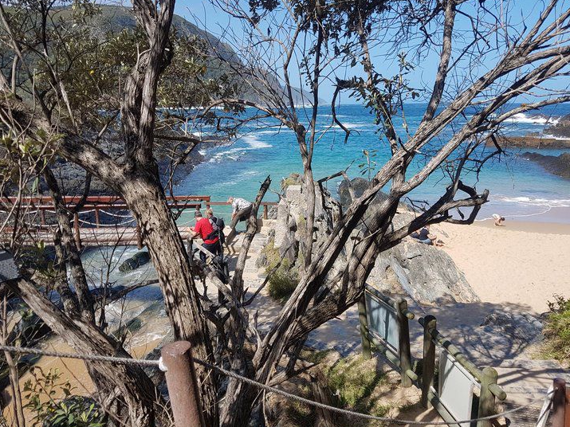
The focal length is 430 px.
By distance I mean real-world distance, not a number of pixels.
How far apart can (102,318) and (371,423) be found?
298 cm

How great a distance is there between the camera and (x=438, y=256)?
1080 centimetres

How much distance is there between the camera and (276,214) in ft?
47.6

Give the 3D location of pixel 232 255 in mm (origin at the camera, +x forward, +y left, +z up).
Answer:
(11163, 1373, -1093)

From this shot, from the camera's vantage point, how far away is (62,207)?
3.36 meters

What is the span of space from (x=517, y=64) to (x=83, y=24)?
407cm

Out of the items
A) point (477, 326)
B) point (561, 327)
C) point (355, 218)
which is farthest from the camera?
point (477, 326)

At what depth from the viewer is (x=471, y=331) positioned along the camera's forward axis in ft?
22.8

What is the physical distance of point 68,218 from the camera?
141 inches

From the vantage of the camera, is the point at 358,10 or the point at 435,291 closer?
the point at 358,10

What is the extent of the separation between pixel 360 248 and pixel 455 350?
1698 millimetres

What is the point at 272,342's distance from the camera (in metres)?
3.09

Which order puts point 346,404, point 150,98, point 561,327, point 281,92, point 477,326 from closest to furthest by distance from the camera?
point 150,98 < point 281,92 < point 346,404 < point 561,327 < point 477,326

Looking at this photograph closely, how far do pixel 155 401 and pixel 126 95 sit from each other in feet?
6.14

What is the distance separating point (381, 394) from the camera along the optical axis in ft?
16.3

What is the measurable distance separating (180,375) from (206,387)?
1.01 meters

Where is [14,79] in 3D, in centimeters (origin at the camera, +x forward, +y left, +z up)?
(250, 157, 78)

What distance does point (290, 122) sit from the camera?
3.61 m

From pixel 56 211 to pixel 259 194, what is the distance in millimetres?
1637

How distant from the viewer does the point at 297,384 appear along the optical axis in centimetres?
511

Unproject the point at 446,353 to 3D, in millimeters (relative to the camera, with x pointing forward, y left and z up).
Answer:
(4115, -1568, -1356)

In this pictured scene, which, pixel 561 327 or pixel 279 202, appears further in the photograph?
pixel 279 202
